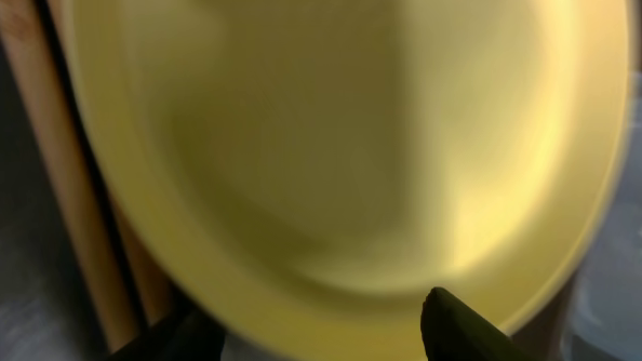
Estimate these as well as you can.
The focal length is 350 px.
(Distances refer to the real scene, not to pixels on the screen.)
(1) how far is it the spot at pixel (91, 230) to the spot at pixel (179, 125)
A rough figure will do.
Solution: about 4 centimetres
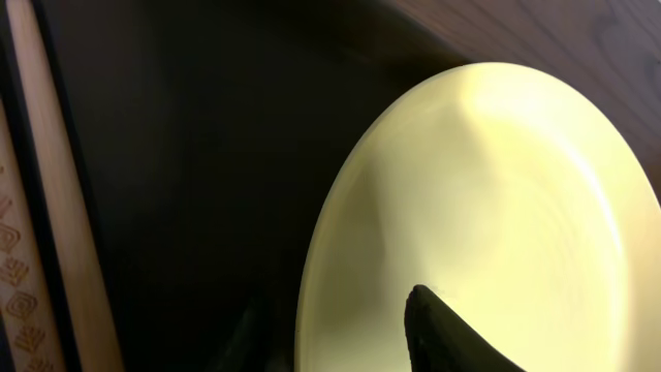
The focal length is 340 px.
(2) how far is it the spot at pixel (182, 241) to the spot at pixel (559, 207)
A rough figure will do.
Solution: about 16 centimetres
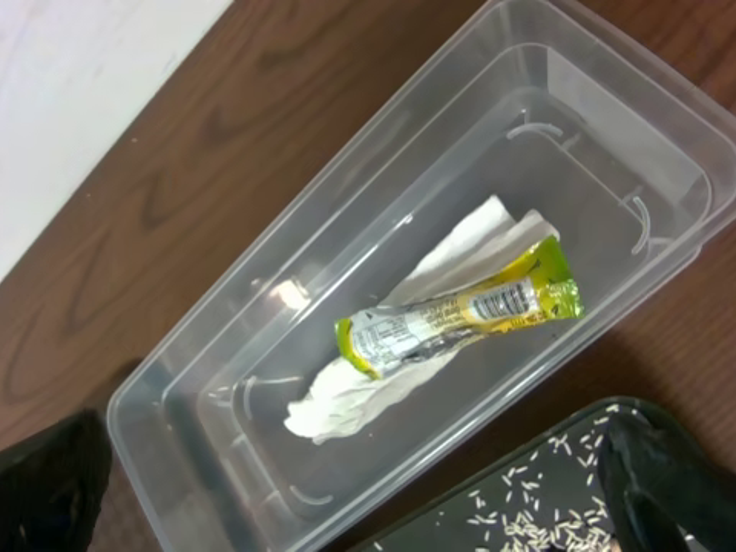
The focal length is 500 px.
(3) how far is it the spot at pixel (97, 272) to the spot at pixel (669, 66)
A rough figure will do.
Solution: about 45 centimetres
